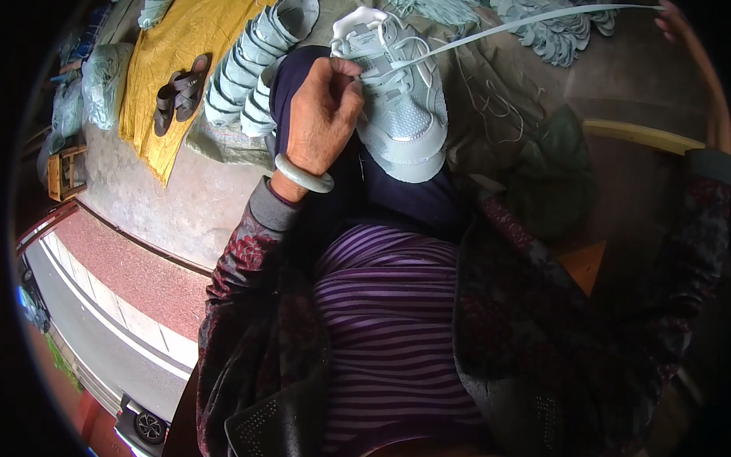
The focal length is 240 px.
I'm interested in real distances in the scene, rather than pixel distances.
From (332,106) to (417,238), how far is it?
0.202 metres

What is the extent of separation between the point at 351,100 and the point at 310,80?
47 millimetres

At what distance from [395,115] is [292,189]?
0.140m

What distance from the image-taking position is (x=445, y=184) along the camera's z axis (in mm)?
326

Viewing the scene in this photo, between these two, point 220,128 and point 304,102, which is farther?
point 220,128

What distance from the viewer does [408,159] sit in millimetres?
277

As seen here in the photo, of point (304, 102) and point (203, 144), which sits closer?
point (304, 102)

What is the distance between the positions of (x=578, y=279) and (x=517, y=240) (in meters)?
0.500

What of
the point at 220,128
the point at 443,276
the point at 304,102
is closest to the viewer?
the point at 304,102

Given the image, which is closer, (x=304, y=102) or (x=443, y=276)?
(x=304, y=102)

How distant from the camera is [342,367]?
0.174 metres

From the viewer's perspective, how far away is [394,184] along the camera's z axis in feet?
1.085

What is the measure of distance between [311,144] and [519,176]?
76.0 cm

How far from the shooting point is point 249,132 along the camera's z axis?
57.1 centimetres

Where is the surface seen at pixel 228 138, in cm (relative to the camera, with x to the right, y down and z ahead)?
(-45.2, -29.1, 65.3)

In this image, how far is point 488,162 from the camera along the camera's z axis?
0.728 m

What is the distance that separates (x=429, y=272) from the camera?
10.16 inches

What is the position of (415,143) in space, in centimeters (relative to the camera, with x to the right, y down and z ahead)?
(5.6, -9.7, 25.9)

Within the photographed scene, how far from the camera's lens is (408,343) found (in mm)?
189

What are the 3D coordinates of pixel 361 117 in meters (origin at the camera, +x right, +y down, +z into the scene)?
(-0.007, -0.141, 0.284)

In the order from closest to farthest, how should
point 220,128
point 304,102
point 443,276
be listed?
point 304,102 < point 443,276 < point 220,128

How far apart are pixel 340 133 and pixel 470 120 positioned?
25.62 inches

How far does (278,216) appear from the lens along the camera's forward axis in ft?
0.801
